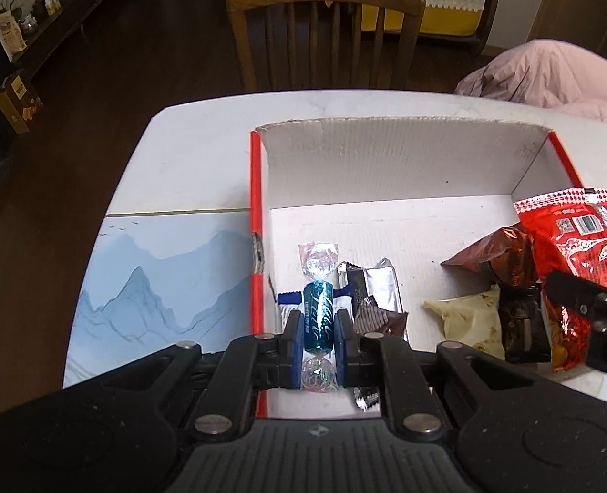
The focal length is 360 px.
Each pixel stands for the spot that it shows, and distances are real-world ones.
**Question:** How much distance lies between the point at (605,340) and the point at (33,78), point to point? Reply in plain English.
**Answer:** Taking depth into account, the point at (605,340) and the point at (33,78) are 303.6 cm apart.

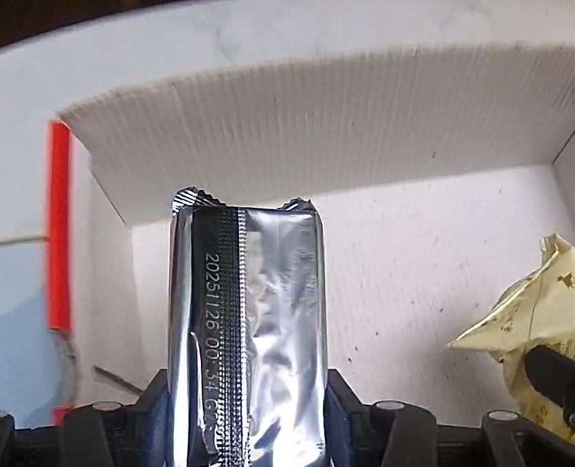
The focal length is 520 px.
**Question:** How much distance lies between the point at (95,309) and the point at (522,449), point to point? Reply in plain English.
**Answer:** Taking depth into account, the point at (95,309) and the point at (522,449) are 17.5 cm apart.

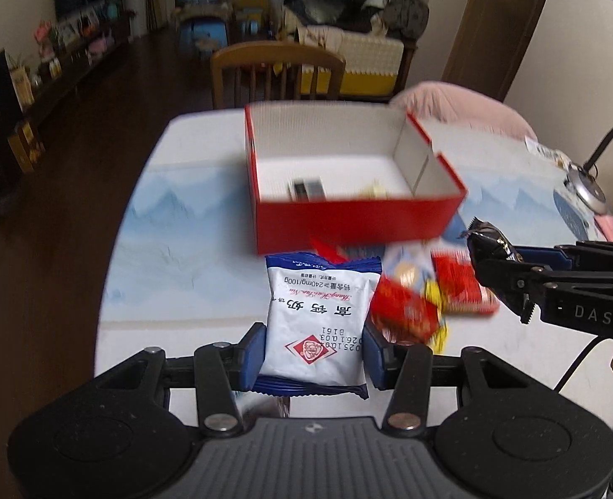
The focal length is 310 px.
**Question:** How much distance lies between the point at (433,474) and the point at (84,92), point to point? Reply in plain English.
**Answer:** Taking depth into account, the point at (433,474) and the point at (84,92) are 349.5 cm apart.

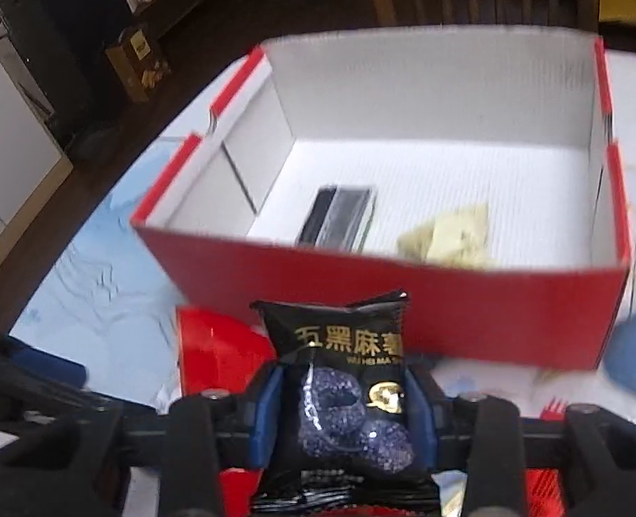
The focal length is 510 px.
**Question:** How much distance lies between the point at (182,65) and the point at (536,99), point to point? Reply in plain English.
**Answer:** Taking depth into account, the point at (182,65) and the point at (536,99) are 247.0 cm apart.

